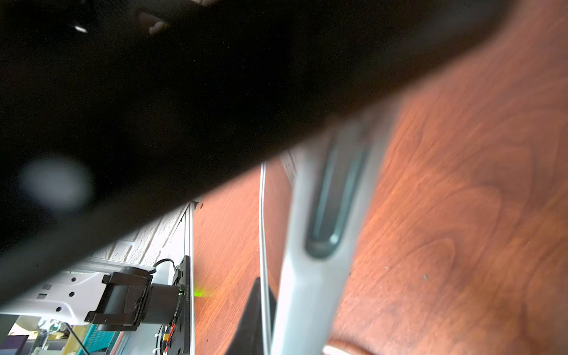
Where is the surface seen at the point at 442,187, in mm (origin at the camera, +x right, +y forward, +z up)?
(112, 133, -8)

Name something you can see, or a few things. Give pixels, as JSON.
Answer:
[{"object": "charging cable", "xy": [261, 214]}]

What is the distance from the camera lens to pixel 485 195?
0.378ft

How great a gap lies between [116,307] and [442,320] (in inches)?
17.35

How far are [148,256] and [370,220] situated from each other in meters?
0.766

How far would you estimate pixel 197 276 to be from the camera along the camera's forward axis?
406mm

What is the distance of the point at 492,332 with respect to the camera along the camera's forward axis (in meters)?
0.096

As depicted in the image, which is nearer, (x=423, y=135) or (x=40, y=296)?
(x=423, y=135)

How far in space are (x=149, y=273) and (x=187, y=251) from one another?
110mm

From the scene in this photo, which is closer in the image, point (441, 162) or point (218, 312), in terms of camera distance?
point (441, 162)

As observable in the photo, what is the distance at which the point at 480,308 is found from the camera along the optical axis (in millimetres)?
102

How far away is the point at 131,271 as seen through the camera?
0.370 metres

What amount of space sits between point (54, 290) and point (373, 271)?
41.4 cm

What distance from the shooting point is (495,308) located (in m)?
0.098

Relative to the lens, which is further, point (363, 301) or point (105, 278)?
point (105, 278)

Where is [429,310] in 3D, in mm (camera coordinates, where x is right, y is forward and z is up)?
(90, 117, -74)

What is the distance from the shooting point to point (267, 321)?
0.066 m

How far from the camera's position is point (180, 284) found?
431 millimetres
